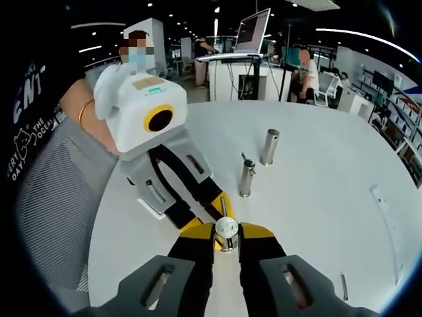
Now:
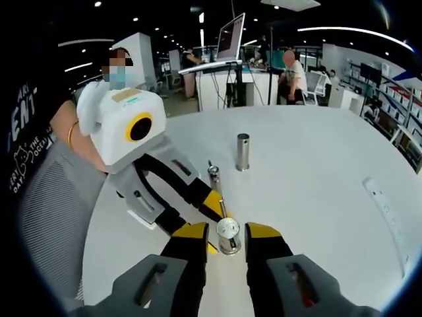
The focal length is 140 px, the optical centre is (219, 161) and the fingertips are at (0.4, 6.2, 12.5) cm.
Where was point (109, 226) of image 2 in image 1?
[117, 216]
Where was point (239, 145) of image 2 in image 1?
[268, 140]
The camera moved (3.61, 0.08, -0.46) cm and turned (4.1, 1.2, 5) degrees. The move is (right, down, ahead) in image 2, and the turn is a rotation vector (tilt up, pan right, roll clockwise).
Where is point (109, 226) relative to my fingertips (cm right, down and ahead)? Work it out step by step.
In image 1: (117, 216)
Lens distortion: too large to triangulate
Depth by eye ≈ 16.2 cm
Right of the camera ≈ -18.9 cm
Down from the camera ≈ 11.2 cm
Offset = (right, down, depth) − fingertips = (-18.9, 11.2, 16.2) − (0.4, 6.2, 12.5) = (-19.3, 5.0, 3.7) cm
Is that point where the fingertips would close? no
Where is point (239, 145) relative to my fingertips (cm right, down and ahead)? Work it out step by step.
In image 1: (268, 140)
Lens distortion: small
Without the rotation = (268, 140) rotated by (-4.1, -1.2, -5) degrees = (263, 146)
Disparity in x = 263 − 239 = 24 px
Pixels from centre = 263 − 219 = 44 px
Depth = (focal length × move right − pixels from centre × move ahead) ÷ disparity = (140 × 3.61 − 44 × (-0.46)) ÷ 24 = (505.4 − (-20.24)) ÷ 24 = 525.64 ÷ 24 = 21.9 cm
Right of the camera = (x − centre x) × depth ÷ focal length = (239 − 219) × 21.9 ÷ 140 = 3.1 cm
Down from the camera = (y − centre y) × depth ÷ focal length = (145 − 161) × 21.9 ÷ 140 = -2.5 cm
Offset = (right, down, depth) − fingertips = (3.1, -2.5, 21.9) − (0.4, 6.2, 12.5) = (2.7, -8.7, 9.4) cm
Is that point where the fingertips would close? no
